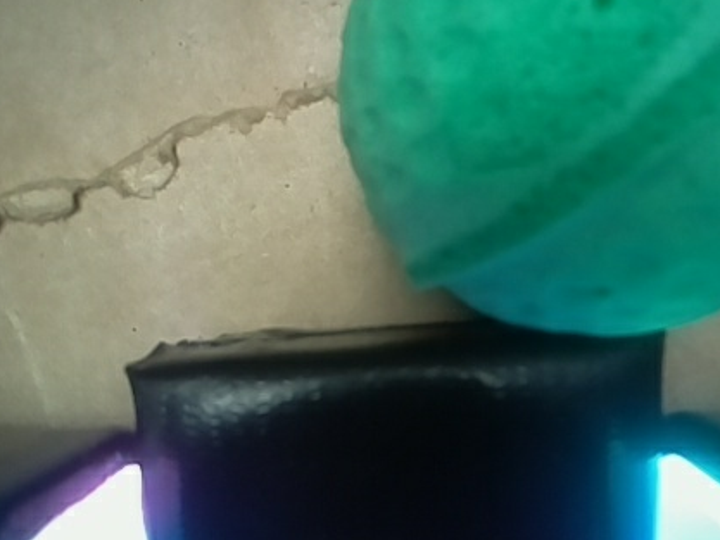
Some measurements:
Input: How far off is the point at column 104, row 116 from whoever took this picture, in centimeters? Just the number.
Output: 6.8
Input: Say the depth of the point at column 42, row 125. Report lengths in centimeters. Just the number.
Output: 6.8
Input: Say the depth of the point at column 273, row 125. Report lengths in centimeters. Just the number.
Output: 6.7
Input: What's the camera depth reading for the point at column 221, row 194, in centimeters? Just the number.
Output: 6.7
Input: please estimate depth for the point at column 268, row 169
Report lengths in centimeters. Just the number.
Output: 6.7
